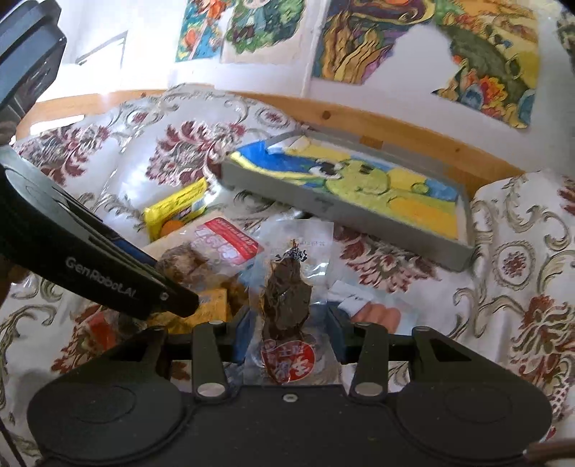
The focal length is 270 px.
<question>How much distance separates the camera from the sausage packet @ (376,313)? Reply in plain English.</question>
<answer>The distance from the camera to the sausage packet @ (376,313) comes out to 23.8cm.</answer>
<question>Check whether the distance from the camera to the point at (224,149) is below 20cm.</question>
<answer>no</answer>
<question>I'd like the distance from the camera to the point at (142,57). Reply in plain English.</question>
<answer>The depth of the point at (142,57) is 80.1cm.</answer>
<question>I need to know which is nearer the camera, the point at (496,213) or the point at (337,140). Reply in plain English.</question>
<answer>Of the point at (496,213) and the point at (337,140), nearest the camera position is the point at (496,213).</answer>
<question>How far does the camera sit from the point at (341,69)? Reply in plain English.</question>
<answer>The picture puts the point at (341,69) at a depth of 52.6cm.</answer>
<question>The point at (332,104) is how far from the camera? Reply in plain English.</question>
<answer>Relative to the camera, the point at (332,104) sits at a depth of 51.5cm.</answer>
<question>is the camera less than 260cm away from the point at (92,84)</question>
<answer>yes</answer>
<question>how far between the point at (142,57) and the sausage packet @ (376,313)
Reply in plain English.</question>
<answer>Between the point at (142,57) and the sausage packet @ (376,313), the distance is 126.4cm.</answer>
